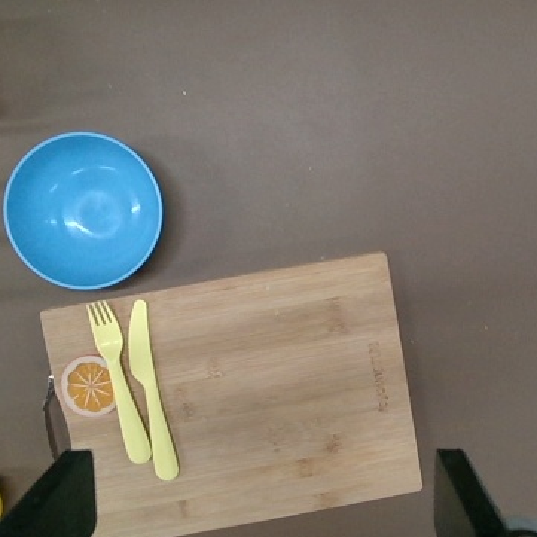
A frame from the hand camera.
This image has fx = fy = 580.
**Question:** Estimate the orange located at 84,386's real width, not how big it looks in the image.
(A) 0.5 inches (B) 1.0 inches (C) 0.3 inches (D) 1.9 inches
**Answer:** D

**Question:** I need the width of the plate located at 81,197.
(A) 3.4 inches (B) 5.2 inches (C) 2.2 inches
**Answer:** B

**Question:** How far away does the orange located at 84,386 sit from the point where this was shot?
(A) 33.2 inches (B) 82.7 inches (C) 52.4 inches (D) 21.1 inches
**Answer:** D

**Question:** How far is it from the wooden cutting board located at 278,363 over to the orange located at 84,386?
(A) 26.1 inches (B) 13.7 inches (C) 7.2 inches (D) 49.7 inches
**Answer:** C

